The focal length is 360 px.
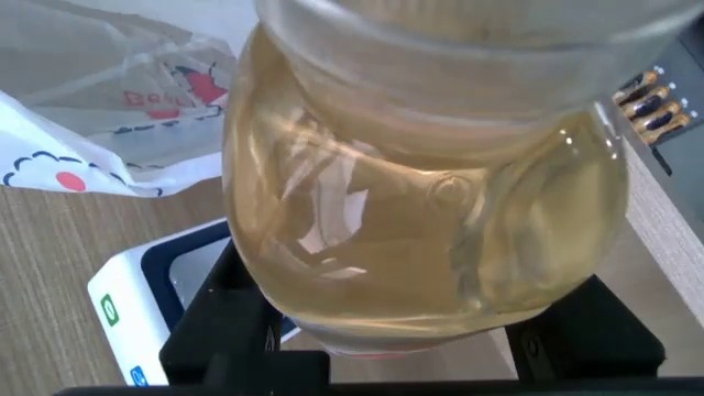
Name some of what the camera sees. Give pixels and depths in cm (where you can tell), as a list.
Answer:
- scanner (139, 303): 18.6 cm
- bag (99, 99): 28.7 cm
- bottle (418, 209)

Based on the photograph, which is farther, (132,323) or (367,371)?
(367,371)

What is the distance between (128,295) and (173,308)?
2.4cm

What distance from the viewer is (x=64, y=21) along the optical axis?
0.882ft

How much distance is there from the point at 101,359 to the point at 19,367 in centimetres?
3.6

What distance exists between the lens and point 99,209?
246 millimetres

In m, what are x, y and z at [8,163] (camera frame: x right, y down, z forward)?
(-0.170, -0.018, 0.176)

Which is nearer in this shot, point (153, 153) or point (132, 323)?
point (132, 323)

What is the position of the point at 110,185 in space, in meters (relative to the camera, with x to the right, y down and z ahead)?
(-0.128, -0.007, 0.190)

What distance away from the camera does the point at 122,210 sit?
256 mm

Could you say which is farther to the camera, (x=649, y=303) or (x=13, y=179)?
(x=649, y=303)

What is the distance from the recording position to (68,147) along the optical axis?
0.176 meters

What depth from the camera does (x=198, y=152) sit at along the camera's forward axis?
27.5 cm

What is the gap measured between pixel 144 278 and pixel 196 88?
0.226 m

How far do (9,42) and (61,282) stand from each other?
0.180m

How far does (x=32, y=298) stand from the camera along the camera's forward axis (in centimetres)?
20.3

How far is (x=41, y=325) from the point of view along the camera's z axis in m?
0.200

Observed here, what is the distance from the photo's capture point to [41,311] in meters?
0.203
